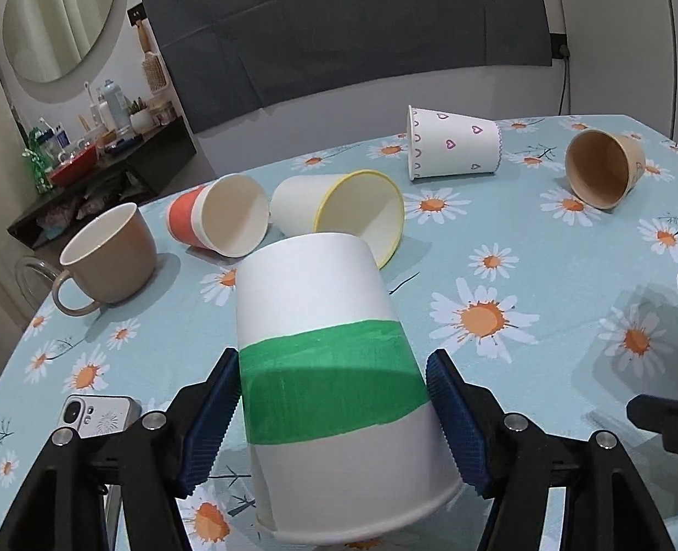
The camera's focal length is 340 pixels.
Going by depth from the camera, is the point at [286, 516] the nearer one relative to the point at [278, 49]? Write 1 for yes and 0 for no.
1
What's the camera depth reading for the point at [219, 333]?
Looks like 0.229 metres.
Please determine whether the point at [340, 509] is closer to the camera than the point at [445, 72]. Write 1 for yes and 0 for no.
1
Report the depth value at the point at [299, 132].
Looks like 0.943 metres.
The point at [299, 132] is how far from the point at [340, 509]?
They're about 1.004 metres apart.
How far do you reckon the point at [219, 333] is from the point at [381, 239]?
It's about 0.137 metres.
What's the distance from my viewpoint to the point at [381, 239]?
Maybe 0.251 metres.
